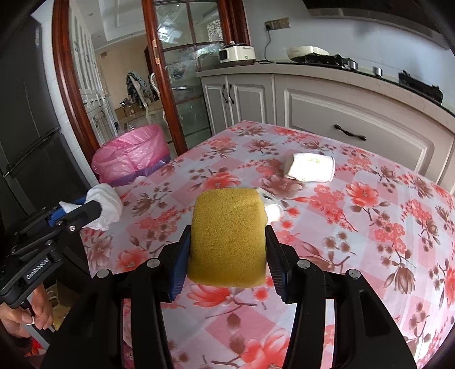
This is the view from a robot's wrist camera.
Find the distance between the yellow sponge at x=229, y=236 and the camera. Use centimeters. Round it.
10 cm

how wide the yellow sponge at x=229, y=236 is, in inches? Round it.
2 in

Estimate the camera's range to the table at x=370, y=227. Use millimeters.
202 mm

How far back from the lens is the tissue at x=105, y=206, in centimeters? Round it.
16 cm

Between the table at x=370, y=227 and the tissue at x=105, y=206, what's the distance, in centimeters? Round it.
36 cm

